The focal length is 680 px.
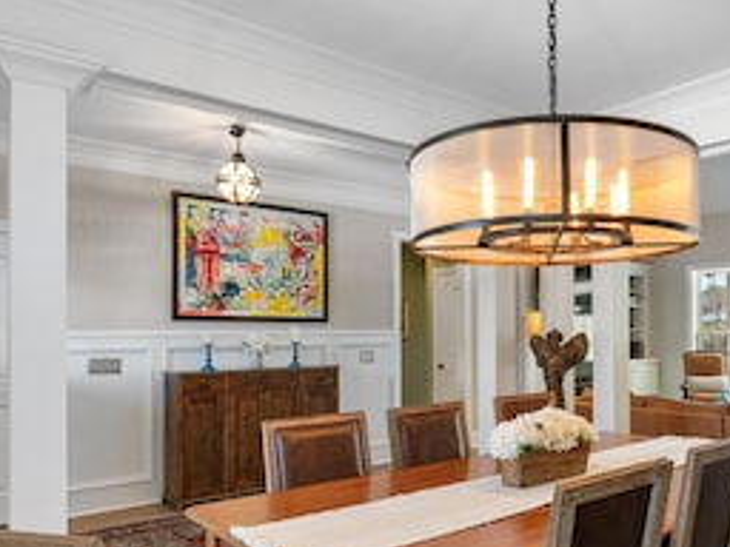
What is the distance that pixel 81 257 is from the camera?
202 inches

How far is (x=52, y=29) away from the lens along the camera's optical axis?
2977 millimetres

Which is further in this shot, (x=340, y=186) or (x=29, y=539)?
(x=340, y=186)

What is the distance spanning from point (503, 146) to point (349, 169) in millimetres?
3770

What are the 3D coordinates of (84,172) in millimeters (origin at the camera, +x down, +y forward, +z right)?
(-632, 5171, -1748)

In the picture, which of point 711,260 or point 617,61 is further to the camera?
point 711,260

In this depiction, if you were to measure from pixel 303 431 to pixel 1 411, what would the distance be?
9.73 ft

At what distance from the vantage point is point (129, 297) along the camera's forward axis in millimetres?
5252

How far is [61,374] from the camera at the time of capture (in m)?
2.86

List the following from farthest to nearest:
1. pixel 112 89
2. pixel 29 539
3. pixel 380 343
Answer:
pixel 380 343 → pixel 112 89 → pixel 29 539

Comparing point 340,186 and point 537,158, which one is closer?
point 537,158

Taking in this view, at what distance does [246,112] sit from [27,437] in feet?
5.32

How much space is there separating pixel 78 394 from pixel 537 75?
364 centimetres

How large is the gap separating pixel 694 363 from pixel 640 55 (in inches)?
192

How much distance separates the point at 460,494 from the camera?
2129 millimetres

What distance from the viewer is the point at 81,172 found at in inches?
203

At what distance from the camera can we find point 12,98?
2.96 meters

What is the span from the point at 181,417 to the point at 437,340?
311 cm

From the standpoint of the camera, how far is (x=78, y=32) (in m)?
3.02

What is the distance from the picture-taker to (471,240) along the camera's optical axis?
2274 mm

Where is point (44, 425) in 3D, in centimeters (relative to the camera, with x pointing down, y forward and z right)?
(59, 282, -112)

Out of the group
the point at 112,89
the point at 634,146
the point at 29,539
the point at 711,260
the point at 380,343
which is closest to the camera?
the point at 29,539

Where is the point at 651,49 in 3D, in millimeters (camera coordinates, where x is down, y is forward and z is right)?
(-1067, 3140, 1398)
